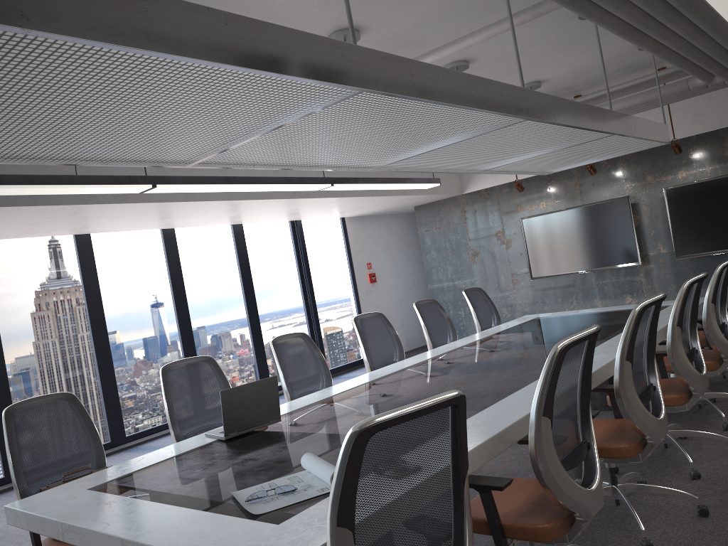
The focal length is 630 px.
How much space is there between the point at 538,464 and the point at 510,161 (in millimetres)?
3928

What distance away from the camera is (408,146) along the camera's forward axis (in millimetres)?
4225

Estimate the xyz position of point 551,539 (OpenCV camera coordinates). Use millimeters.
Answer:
(708, 1009, 2382)

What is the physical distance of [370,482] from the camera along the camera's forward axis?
171 cm

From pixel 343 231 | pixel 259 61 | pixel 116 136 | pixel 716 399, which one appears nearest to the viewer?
pixel 259 61

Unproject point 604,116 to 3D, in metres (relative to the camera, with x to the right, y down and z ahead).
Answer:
(1.91, -1.24, 4.99)

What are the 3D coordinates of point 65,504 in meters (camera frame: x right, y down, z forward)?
(-1.31, 1.02, 2.77)

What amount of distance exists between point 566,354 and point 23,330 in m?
6.21

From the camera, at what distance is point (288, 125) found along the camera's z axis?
3.15 metres

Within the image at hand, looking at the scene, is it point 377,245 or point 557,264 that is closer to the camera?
point 557,264

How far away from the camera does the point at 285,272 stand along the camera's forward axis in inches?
384

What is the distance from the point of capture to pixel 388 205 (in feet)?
32.6

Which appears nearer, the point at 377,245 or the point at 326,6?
the point at 326,6

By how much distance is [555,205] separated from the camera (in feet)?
30.5

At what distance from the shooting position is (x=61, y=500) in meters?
2.84

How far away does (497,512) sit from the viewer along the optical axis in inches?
96.6

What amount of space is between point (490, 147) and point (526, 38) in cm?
146

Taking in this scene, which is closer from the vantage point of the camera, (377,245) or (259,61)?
(259,61)

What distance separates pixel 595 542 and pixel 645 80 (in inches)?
224

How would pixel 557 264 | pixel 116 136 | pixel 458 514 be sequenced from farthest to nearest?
pixel 557 264 > pixel 116 136 > pixel 458 514

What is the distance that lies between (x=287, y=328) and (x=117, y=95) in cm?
748

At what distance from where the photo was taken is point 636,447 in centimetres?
314

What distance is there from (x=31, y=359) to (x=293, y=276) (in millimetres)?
4032
